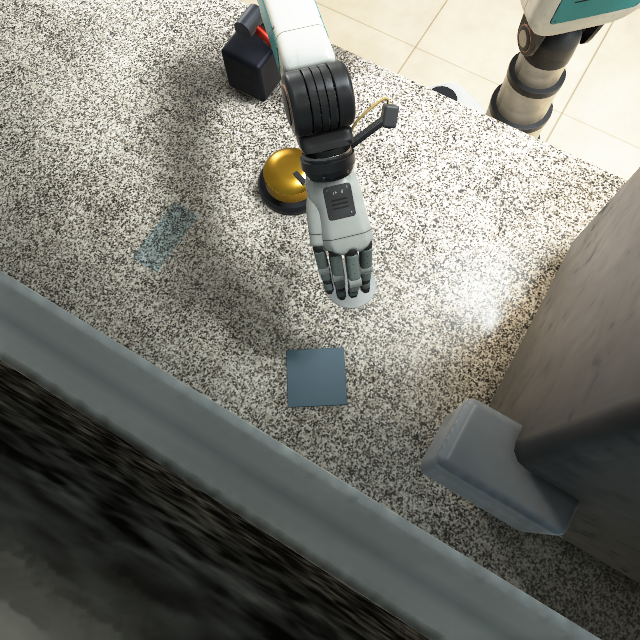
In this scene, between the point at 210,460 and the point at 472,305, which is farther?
the point at 472,305

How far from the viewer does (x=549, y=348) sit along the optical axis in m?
0.66

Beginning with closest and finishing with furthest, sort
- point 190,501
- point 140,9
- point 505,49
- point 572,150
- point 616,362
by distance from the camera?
point 616,362
point 190,501
point 140,9
point 572,150
point 505,49

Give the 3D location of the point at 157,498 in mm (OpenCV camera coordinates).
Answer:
(-203, 223, 722)

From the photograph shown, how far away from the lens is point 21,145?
3.366 feet

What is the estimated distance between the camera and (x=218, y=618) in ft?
1.28

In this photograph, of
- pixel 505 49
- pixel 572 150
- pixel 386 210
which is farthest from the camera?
pixel 505 49

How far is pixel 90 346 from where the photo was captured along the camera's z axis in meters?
0.23

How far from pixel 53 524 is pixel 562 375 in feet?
1.44

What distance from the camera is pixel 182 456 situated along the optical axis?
0.21 meters

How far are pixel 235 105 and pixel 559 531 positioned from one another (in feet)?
2.81

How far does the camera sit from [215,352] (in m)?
0.90

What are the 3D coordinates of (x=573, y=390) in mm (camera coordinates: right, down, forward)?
(210, 58, 479)

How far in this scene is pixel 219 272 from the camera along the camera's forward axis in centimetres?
94.2

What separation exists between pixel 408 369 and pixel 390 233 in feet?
0.76

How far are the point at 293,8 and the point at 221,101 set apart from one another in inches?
16.30

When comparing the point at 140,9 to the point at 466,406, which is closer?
the point at 466,406

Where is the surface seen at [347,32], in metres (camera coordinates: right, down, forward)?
(0.106, -1.105, 2.224)

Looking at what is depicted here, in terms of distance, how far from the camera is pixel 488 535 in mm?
810

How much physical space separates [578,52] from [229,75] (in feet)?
5.62

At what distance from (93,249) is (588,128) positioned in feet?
6.00

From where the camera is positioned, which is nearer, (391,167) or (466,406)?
(466,406)

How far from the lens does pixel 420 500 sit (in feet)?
2.71
